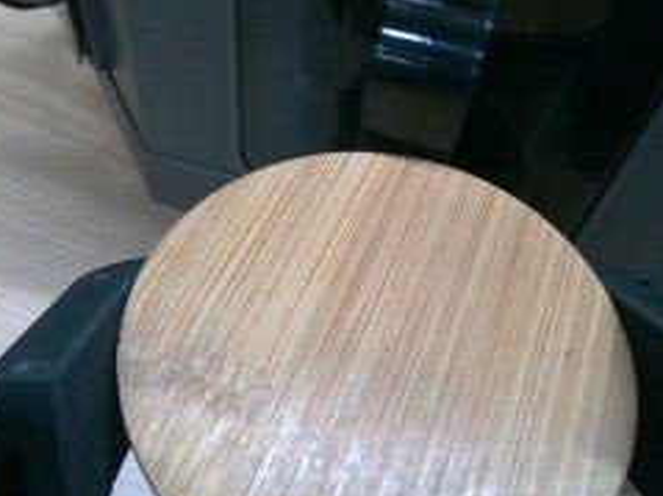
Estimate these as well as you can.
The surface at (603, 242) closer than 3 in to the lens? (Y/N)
N.
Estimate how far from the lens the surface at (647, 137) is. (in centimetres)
About 11.6 cm.
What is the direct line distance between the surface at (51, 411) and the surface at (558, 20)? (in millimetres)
About 98 mm.
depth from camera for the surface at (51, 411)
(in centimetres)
About 5.8 cm.
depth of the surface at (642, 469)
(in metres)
About 0.075 m.
